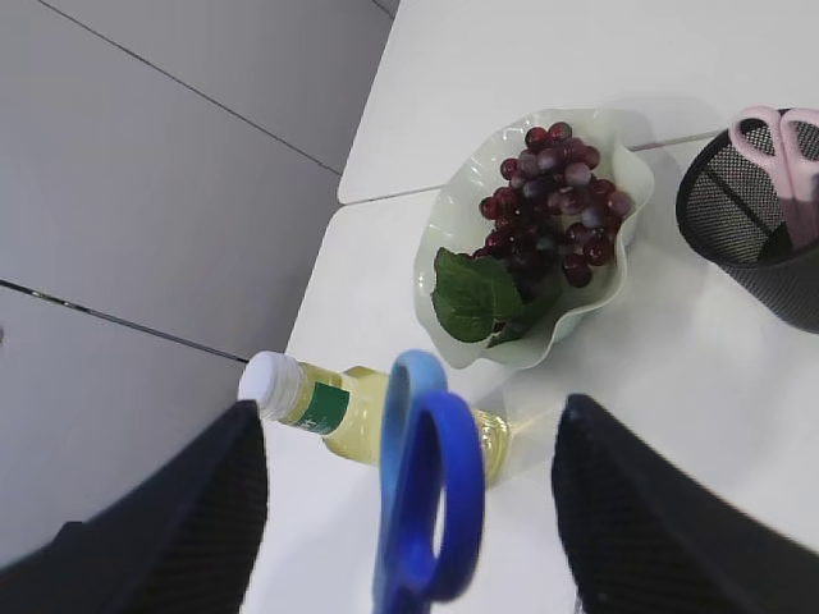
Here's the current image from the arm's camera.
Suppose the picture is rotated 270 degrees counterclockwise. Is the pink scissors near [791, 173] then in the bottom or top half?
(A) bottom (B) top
(A) bottom

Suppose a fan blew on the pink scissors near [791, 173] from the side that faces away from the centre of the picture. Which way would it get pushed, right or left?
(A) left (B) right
(A) left

